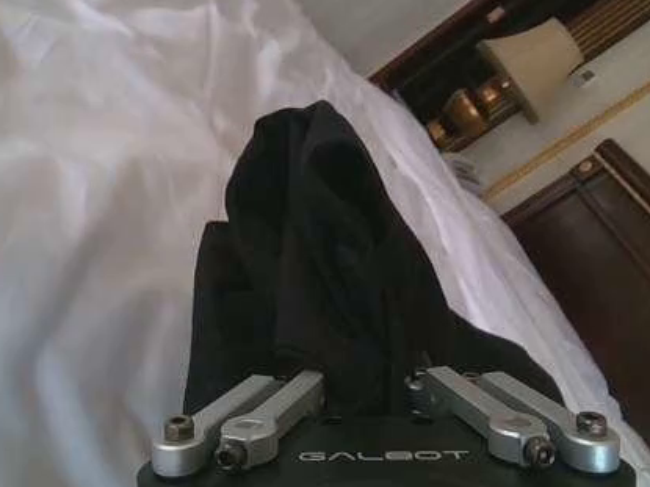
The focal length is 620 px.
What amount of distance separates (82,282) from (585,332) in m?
2.035

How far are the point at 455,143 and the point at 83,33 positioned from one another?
99.36 inches

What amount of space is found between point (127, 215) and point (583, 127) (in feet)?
8.429

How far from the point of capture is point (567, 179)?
93.08 inches

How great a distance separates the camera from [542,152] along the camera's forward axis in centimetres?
261.7

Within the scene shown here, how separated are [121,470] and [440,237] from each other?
3.076ft

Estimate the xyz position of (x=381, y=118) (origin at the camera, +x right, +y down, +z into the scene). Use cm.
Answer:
(14.0, -31.1, 152.3)

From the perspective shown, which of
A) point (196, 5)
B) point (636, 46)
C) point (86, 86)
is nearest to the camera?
point (86, 86)

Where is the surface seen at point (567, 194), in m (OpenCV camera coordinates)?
(0.929, -0.187, 2.347)

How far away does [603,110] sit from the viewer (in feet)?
8.318

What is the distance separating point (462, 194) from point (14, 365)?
1.404 meters

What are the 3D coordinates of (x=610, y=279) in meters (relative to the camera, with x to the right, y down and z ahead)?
(0.961, 0.121, 2.073)

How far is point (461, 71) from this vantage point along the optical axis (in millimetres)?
3797

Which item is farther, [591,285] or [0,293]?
[591,285]

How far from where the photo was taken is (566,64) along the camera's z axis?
2502 millimetres

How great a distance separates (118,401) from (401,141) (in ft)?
4.073

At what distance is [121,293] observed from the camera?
0.281 m

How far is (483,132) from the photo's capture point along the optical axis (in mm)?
2851

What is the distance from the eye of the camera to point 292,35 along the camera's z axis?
44.40 inches

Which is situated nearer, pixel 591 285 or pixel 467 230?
pixel 467 230

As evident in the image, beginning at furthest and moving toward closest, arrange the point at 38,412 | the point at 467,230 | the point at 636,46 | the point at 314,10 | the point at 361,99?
the point at 314,10 → the point at 636,46 → the point at 361,99 → the point at 467,230 → the point at 38,412

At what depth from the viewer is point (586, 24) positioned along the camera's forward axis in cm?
287.1

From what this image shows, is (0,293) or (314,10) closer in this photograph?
(0,293)
